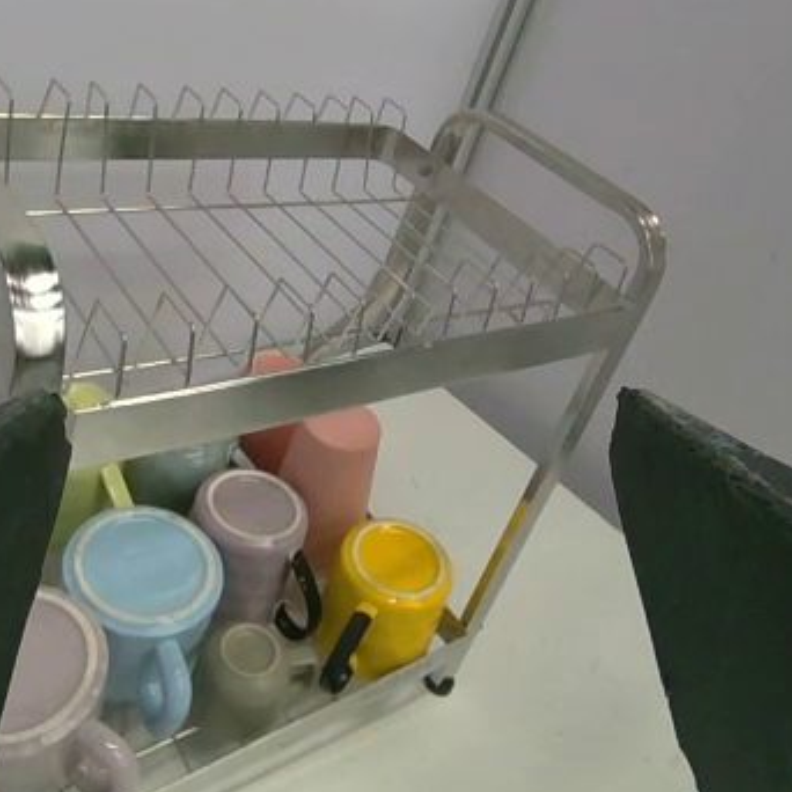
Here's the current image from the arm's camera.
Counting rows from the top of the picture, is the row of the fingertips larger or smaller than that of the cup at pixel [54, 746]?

smaller

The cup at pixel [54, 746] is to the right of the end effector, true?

no

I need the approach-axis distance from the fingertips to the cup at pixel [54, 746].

about 37 mm

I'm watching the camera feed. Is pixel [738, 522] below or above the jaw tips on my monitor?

below

